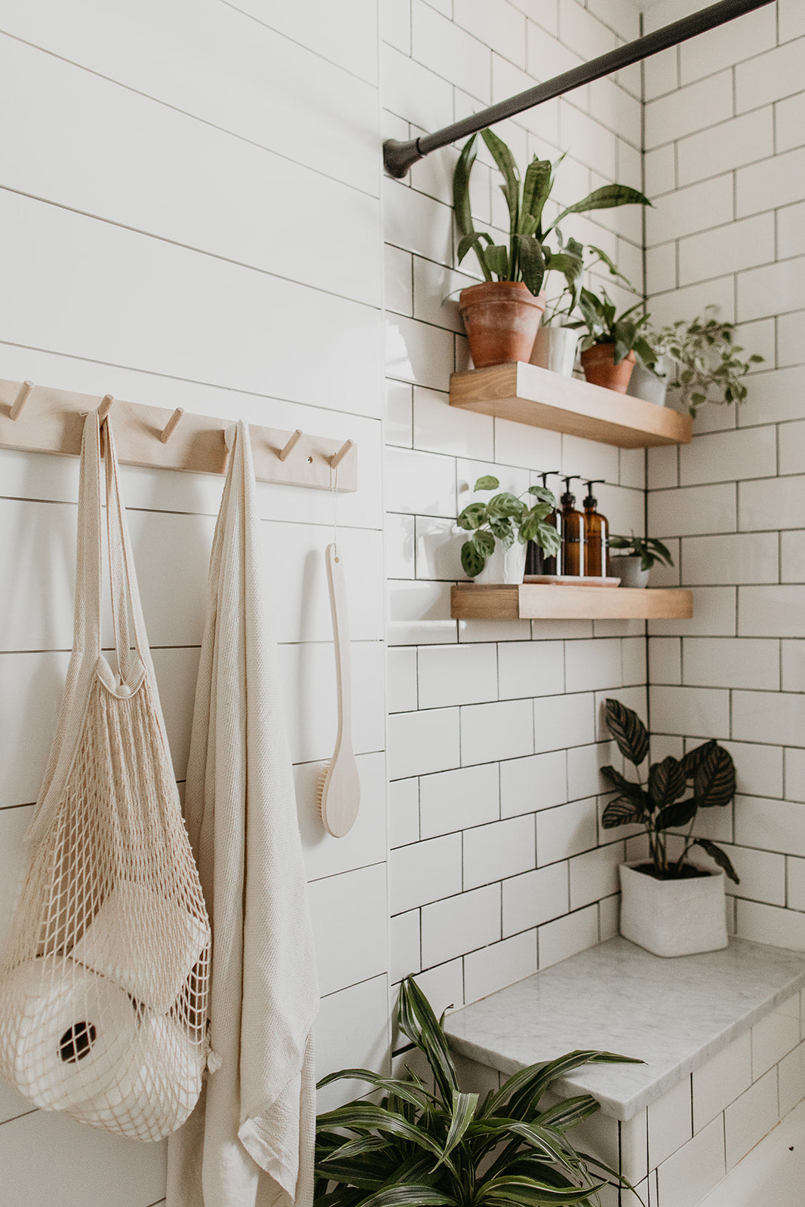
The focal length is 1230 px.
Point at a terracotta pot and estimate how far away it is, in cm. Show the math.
Location: (500, 321)
Edge pixels: (494, 363), (507, 281)
Span in the image = sqrt((507 - 494)^2 + (363 - 281)^2) = 83 px
True span ≈ 11.4 cm
Depth = focal length * true span / span in the image = 1230 * 11.4 / 83 = 168.9 cm
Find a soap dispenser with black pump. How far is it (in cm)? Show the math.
Location: (535, 551)
Edge pixels: (539, 573), (551, 470)
Span in the image = sqrt((551 - 539)^2 + (573 - 470)^2) = 104 px
True span ≈ 15.0 cm
Depth = focal length * true span / span in the image = 1230 * 15.0 / 104 = 177.4 cm
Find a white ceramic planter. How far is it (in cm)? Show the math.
Location: (672, 913)
Edge pixels: (621, 902), (726, 922)
Span in the image = sqrt((726 - 621)^2 + (922 - 902)^2) = 107 px
True span ≈ 16.6 cm
Depth = focal length * true span / span in the image = 1230 * 16.6 / 107 = 190.8 cm
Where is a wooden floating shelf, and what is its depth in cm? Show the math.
Location: (569, 603)
Edge pixels: (450, 603), (692, 605)
Span in the image = sqrt((692 - 450)^2 + (605 - 603)^2) = 242 px
True span ≈ 34.0 cm
Depth = focal length * true span / span in the image = 1230 * 34.0 / 242 = 172.8 cm
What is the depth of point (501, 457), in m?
1.808
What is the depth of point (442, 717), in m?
1.702
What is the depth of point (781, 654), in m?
1.933
